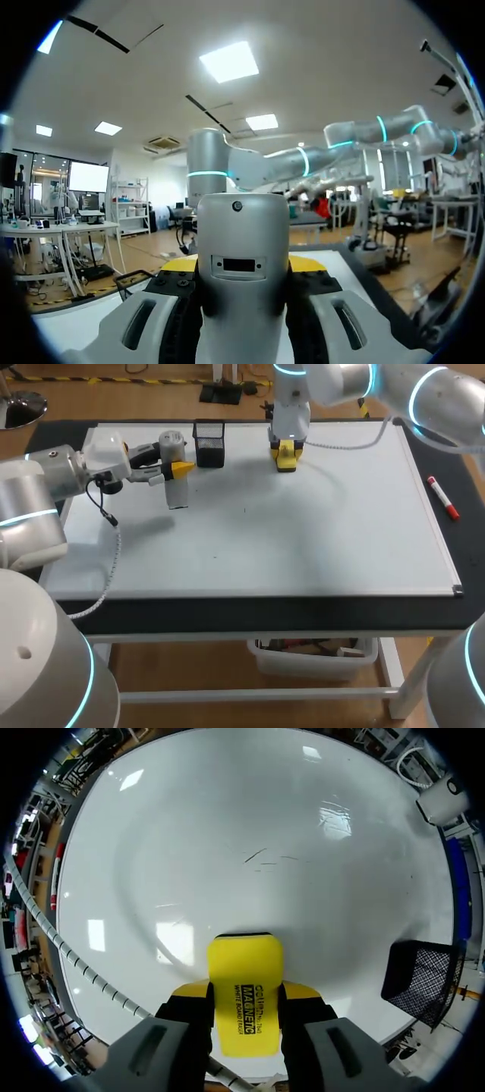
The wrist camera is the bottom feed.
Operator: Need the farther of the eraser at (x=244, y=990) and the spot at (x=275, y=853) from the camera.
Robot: spot at (x=275, y=853)
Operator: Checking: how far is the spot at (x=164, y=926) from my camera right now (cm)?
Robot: 12.5
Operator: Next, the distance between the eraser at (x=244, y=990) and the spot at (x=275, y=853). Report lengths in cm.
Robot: 10.7
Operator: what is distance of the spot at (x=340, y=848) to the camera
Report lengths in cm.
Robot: 12.7
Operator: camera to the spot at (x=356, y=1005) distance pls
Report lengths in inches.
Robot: 4.8
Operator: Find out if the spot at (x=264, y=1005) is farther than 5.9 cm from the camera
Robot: yep
